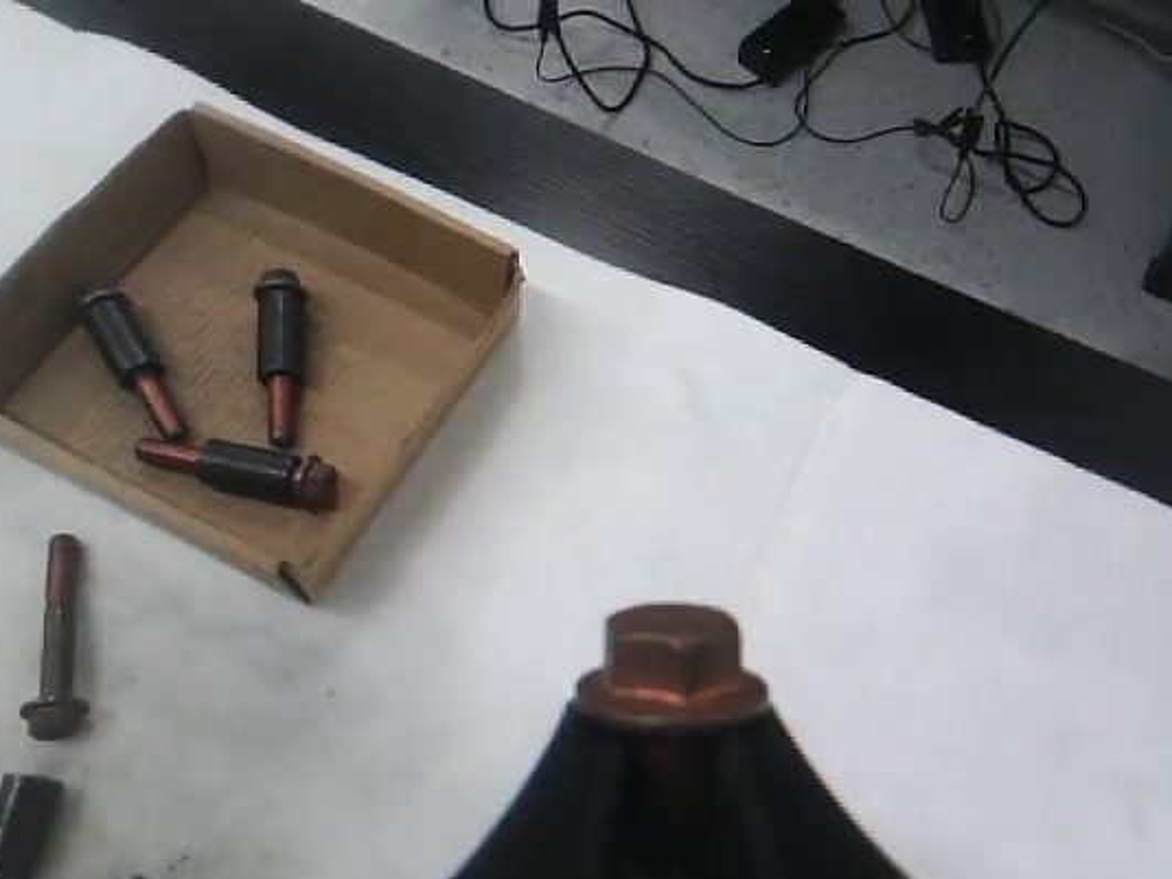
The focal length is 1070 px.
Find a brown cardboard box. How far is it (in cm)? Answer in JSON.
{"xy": [373, 307], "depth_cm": 45.1}
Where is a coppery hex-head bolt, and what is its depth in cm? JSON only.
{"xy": [669, 660], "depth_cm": 10.7}
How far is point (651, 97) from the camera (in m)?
1.559
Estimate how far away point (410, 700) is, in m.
0.384
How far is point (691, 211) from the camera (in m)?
0.491
